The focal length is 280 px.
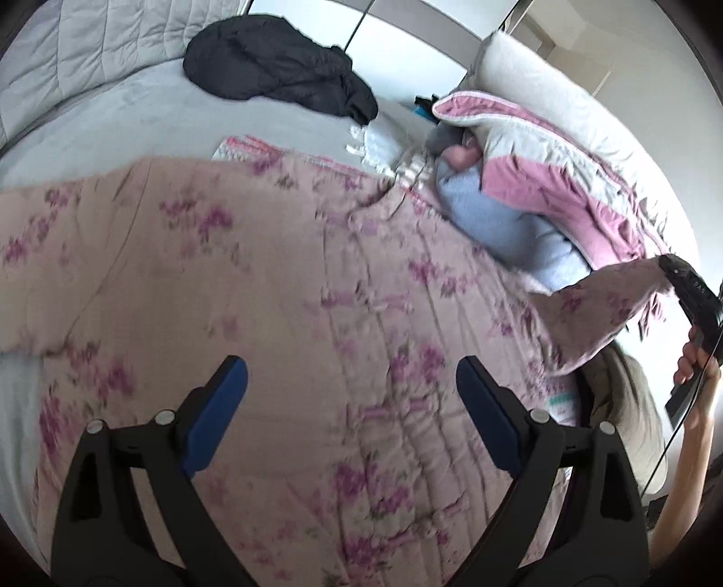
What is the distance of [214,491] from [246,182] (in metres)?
0.272

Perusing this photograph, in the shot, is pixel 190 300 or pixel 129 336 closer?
pixel 129 336

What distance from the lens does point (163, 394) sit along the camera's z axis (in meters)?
0.125

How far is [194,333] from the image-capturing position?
159 millimetres

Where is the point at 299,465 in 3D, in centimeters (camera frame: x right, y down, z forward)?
(-3.3, 10.7, 14.3)

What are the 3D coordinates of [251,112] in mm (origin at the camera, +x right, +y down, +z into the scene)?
(-198, -348, 437)

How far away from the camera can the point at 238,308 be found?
0.612 ft

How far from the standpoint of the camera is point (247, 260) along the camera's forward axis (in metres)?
0.214

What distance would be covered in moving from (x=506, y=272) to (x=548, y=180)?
0.594 ft

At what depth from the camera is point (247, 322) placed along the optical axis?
0.185 m

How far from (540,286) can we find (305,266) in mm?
500

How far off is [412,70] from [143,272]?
6.344ft

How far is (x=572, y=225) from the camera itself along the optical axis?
1.291 ft

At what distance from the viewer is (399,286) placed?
28.3 centimetres

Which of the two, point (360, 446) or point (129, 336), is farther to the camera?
point (360, 446)

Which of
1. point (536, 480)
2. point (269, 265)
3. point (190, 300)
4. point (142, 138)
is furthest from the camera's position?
point (142, 138)

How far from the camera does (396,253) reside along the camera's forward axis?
1.021 feet
